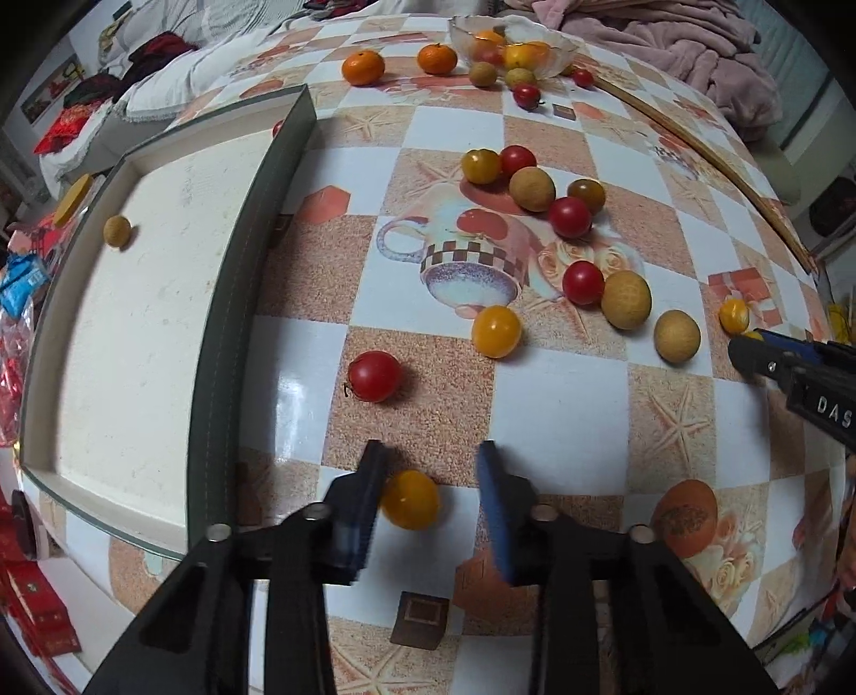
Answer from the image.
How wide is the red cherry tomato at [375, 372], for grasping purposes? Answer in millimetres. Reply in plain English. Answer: To fit around the red cherry tomato at [375, 372], the fingers should spread 20 mm.
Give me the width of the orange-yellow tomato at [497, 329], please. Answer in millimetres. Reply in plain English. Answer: The orange-yellow tomato at [497, 329] is roughly 19 mm across.
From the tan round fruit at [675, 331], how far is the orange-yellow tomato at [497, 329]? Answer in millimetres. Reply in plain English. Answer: The distance of the tan round fruit at [675, 331] from the orange-yellow tomato at [497, 329] is about 87 mm.
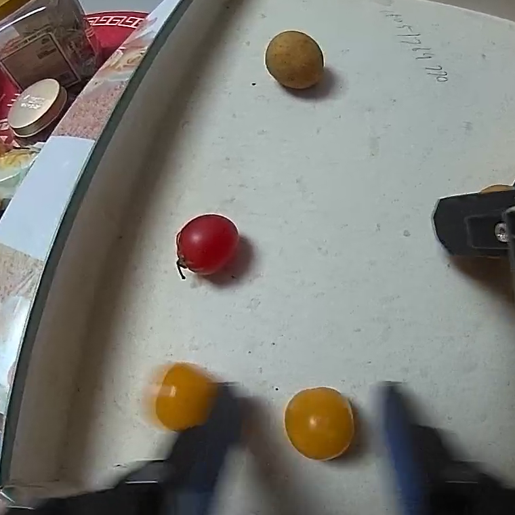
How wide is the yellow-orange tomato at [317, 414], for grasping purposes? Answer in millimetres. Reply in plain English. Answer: To fit around the yellow-orange tomato at [317, 414], the fingers should spread 19 mm.
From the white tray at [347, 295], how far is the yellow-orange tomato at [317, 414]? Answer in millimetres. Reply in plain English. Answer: The distance of the white tray at [347, 295] from the yellow-orange tomato at [317, 414] is about 44 mm.
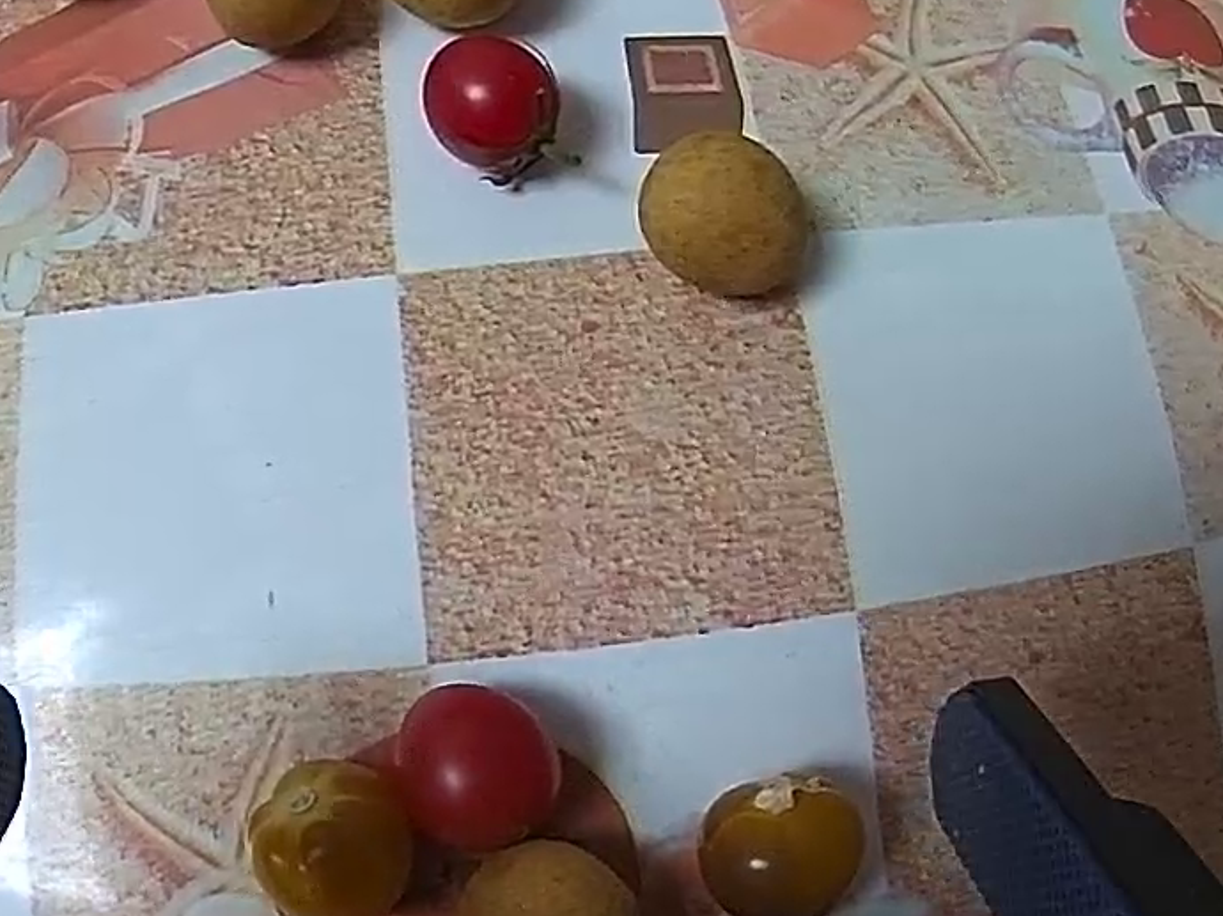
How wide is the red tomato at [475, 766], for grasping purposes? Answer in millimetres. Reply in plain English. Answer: To fit around the red tomato at [475, 766], the fingers should spread 21 mm.
